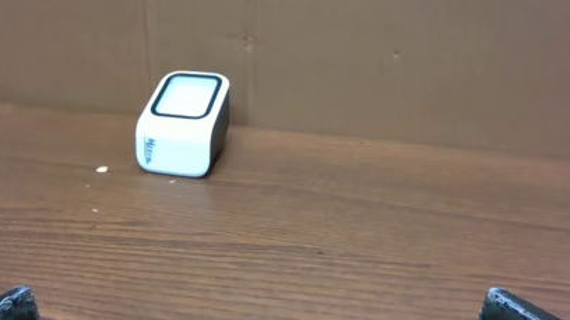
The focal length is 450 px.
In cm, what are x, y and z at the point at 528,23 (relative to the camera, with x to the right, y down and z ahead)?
(28.7, -16.2, 54.8)

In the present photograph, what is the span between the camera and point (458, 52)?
57.4 centimetres

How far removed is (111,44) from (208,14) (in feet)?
0.53

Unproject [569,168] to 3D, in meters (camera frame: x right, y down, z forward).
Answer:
(0.351, 0.010, 0.583)

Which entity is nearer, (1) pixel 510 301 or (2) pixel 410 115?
(1) pixel 510 301

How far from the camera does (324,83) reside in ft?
2.03

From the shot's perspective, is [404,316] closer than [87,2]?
Yes

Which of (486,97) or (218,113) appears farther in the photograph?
(486,97)

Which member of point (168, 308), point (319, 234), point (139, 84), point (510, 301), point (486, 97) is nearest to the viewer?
point (510, 301)

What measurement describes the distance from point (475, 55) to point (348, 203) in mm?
259

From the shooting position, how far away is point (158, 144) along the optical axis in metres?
0.50

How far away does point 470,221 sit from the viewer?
1.529 feet

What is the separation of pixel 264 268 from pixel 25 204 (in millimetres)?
263

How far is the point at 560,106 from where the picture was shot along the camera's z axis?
58.3 centimetres

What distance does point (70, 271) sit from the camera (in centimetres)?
36.9

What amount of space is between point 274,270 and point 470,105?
1.203ft

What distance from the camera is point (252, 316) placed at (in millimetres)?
338

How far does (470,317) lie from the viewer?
35.0cm

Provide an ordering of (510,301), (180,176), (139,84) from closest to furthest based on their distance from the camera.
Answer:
(510,301) → (180,176) → (139,84)

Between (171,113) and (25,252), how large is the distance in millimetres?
209

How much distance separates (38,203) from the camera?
1.496 ft

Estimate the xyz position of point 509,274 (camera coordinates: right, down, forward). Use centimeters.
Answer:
(18.8, 9.6, 39.7)

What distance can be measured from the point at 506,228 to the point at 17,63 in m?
0.71
